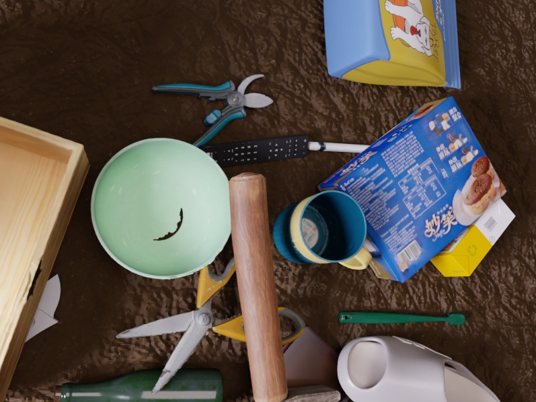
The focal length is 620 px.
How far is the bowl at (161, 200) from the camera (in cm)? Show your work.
Opposite edges: (161, 138), (161, 279)
True size ≈ 15.7 cm
Apparent size = 279 − 138 = 141 px
Depth = focal length × true size ÷ apparent size = 620 × 15.7 ÷ 141 = 69.0 cm
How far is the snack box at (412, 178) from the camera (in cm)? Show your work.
Opposite edges: (372, 267), (496, 171)
True size ≈ 20.6 cm
Apparent size = √((496 − 372)² + (267 − 171)²) = 157 px
Depth = focal length × true size ÷ apparent size = 620 × 20.6 ÷ 157 = 81.4 cm
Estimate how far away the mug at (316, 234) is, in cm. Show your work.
Opposite edges: (272, 229), (366, 229)
True size ≈ 11.3 cm
Apparent size = 366 − 272 = 94 px
Depth = focal length × true size ÷ apparent size = 620 × 11.3 ÷ 94 = 74.5 cm
